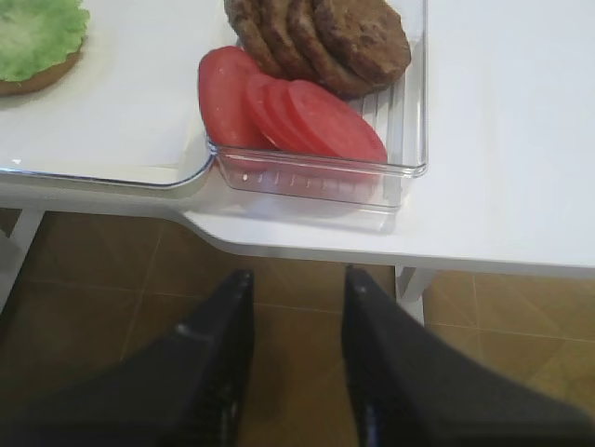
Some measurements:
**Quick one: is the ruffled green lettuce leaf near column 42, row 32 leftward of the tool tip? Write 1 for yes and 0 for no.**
1

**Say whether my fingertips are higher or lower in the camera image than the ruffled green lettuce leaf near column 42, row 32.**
lower

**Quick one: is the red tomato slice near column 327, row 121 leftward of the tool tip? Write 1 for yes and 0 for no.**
0

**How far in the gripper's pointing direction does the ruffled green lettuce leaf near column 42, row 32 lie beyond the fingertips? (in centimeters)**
29.2

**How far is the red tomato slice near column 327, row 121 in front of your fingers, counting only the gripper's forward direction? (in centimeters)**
19.0

